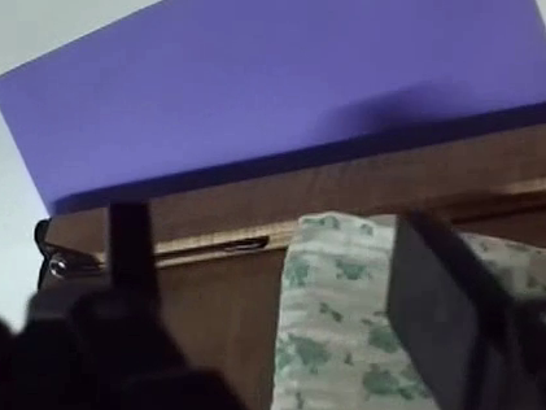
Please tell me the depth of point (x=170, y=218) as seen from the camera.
18.2 inches
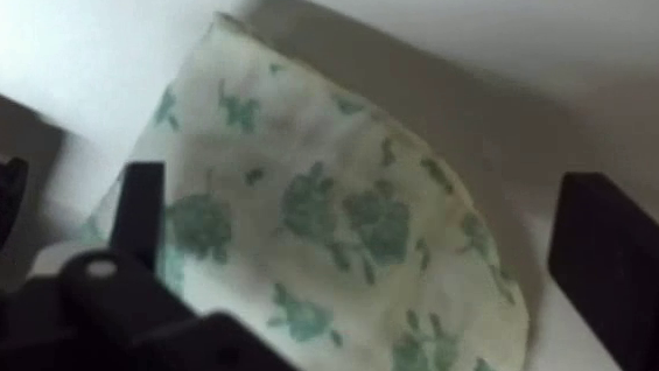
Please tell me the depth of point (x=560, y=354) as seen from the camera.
8.8 inches
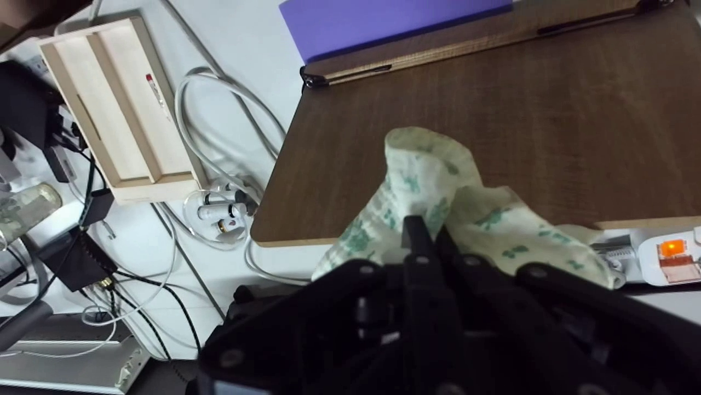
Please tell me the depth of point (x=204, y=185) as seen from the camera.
27.5 inches
